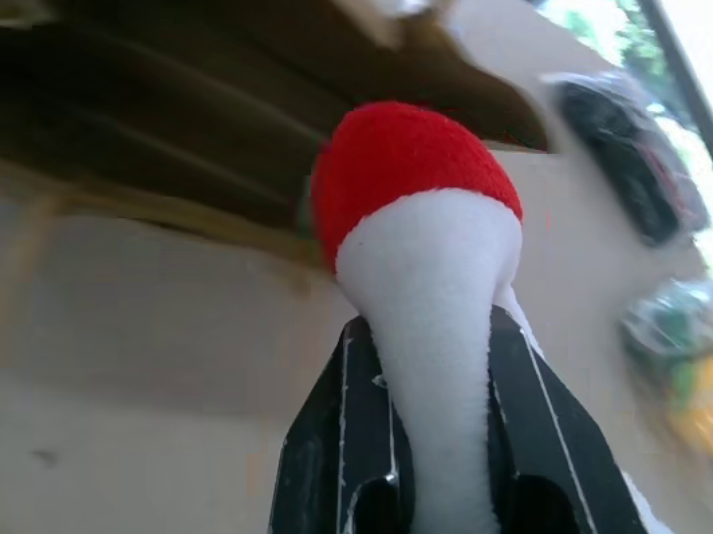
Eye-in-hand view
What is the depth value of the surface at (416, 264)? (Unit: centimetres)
7.0 cm.
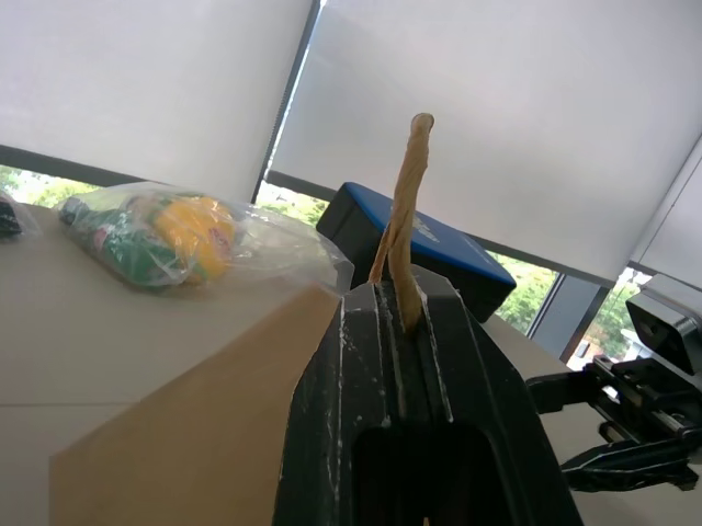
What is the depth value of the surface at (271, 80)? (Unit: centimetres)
75.6 cm.
